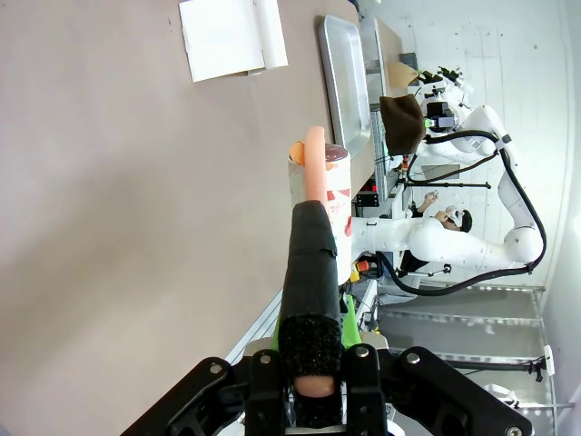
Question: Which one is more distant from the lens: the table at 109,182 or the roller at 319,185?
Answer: the table

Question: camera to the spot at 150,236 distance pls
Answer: 30.7 centimetres

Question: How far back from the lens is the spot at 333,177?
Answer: 21.0 centimetres

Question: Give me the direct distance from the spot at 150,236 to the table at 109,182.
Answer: 7.2 centimetres

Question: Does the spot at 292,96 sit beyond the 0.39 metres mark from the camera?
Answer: yes

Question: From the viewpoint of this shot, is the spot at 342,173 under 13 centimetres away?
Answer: no

